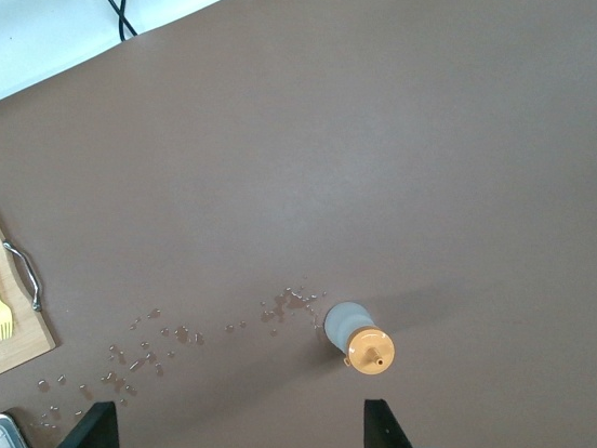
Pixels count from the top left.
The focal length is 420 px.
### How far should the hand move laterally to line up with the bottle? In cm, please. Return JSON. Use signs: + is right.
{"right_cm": 12.5}

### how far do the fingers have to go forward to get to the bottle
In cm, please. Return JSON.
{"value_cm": 30.5}

